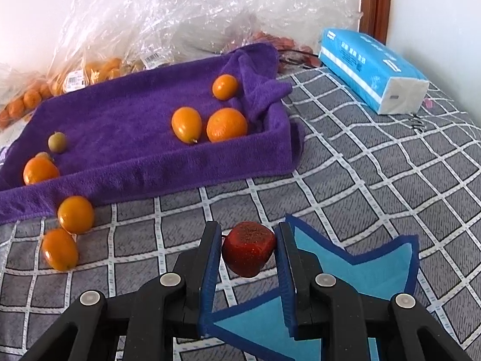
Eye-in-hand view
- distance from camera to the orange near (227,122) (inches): 10
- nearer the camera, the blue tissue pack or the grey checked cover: grey checked cover
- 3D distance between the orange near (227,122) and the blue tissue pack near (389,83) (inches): 7
